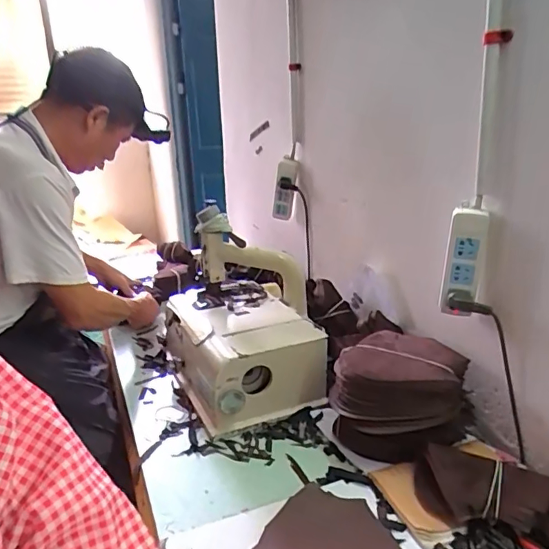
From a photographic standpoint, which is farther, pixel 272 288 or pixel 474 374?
pixel 272 288

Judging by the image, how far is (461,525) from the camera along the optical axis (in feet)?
2.144

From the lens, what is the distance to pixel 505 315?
0.740 meters

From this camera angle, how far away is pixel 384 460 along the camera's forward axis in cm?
79.2

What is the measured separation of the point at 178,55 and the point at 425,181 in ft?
6.037

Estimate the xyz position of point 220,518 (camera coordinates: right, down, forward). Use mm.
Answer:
(-76, 342, 690)

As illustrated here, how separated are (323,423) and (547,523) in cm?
37.1

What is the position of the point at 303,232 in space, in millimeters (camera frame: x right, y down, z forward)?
(78, -114, 1348)

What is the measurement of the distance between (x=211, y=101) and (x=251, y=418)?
1.853m

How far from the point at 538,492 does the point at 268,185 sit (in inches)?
38.71

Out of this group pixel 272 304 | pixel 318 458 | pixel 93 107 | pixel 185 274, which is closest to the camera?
pixel 318 458

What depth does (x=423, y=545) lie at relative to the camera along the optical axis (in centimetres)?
63.9

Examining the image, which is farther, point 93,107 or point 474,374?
point 93,107

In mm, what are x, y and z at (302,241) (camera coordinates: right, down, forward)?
(76, -92, 1348)

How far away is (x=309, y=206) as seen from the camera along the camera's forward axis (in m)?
1.268

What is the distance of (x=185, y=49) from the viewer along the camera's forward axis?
246.9cm

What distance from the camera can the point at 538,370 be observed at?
73.6 centimetres

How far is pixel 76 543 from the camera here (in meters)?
0.329

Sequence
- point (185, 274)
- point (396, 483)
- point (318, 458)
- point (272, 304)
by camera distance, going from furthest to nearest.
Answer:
point (185, 274) > point (272, 304) > point (318, 458) > point (396, 483)

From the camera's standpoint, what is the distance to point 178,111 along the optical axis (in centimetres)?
268.1

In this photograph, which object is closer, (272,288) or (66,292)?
(66,292)

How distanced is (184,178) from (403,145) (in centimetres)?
193.7

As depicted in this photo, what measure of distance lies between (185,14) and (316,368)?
2065 mm
